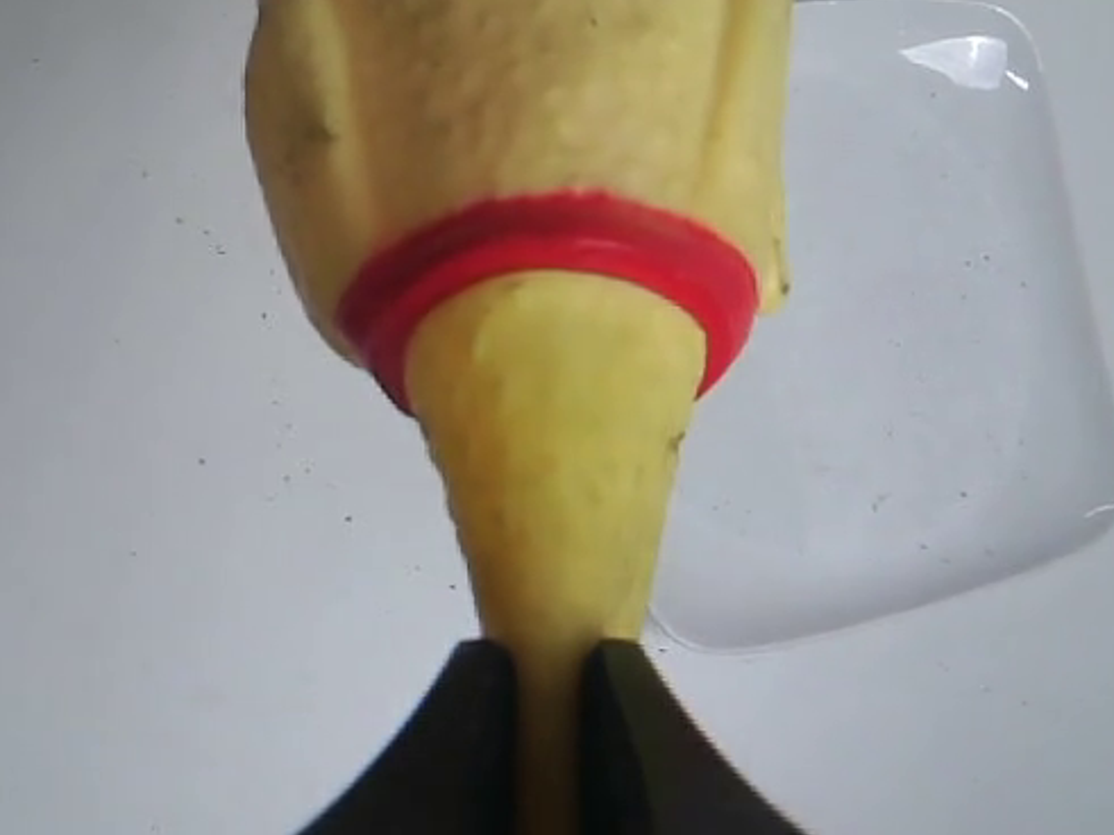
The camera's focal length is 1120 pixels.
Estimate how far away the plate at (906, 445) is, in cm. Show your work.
Real size ≈ 26.0 cm
Edge pixels: (873, 618), (1005, 15)
Size in pixels = √((1005 - 873)² + (618 - 15)²) = 617 px
Depth = focal length · real size / size in pixels = 1120 · 26.0 / 617 = 47.2 cm
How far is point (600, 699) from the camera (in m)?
0.101
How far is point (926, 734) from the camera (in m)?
0.449
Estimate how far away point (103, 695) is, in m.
0.356
